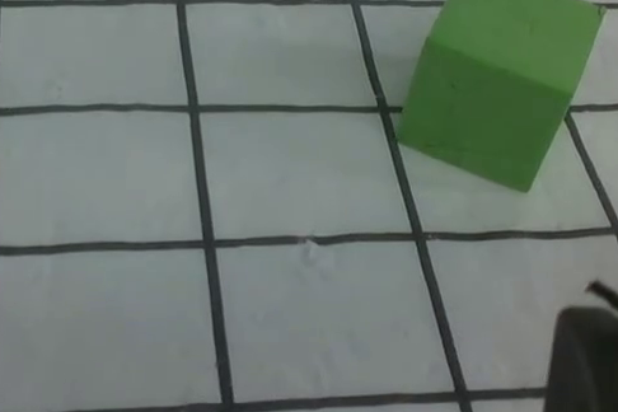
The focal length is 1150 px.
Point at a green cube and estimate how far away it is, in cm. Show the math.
Pixel: (513, 32)
Endpoints: (424, 45), (568, 102)
Apparent size = sqrt((568 - 424)^2 + (102 - 45)^2) = 155 px
Real size ≈ 3.3 cm
Distance from the camera = focal length * real size / apparent size = 1150 * 3.3 / 155 = 24.5 cm
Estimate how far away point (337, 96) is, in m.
0.283
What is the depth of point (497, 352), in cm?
23.7
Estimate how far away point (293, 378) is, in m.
0.227
